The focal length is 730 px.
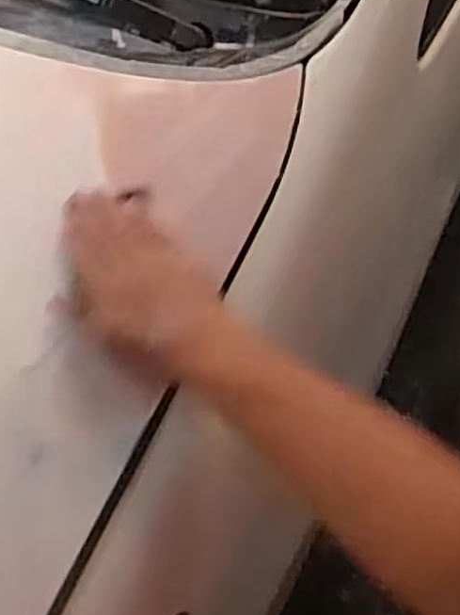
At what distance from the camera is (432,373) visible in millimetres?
1815

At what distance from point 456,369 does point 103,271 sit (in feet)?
4.55

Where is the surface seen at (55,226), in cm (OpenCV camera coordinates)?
(-14.7, -7.0, 62.6)

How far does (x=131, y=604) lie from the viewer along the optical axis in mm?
619

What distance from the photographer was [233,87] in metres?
0.66

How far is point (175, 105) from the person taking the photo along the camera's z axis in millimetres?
650

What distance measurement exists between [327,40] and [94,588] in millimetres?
505

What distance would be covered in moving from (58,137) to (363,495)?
0.40 m

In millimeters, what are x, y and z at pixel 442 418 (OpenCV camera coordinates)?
(520, 265, 1805)

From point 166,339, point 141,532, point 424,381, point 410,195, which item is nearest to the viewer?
point 166,339

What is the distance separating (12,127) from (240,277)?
24.7 centimetres

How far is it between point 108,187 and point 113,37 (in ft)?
0.57

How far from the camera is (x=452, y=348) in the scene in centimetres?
178.9

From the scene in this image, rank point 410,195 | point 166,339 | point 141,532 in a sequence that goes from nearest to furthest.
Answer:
point 166,339 < point 141,532 < point 410,195

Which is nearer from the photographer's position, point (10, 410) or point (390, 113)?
point (10, 410)

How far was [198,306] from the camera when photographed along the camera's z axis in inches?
22.83

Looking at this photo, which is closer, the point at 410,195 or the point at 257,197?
the point at 257,197

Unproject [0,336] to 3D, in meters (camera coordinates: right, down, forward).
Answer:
(-0.179, 0.020, 0.604)

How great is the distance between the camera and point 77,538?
1.959ft

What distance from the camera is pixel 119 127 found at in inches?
25.34

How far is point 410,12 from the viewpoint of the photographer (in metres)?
0.70

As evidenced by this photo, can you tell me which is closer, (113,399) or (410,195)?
(113,399)

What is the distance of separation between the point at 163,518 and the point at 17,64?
41.9 cm
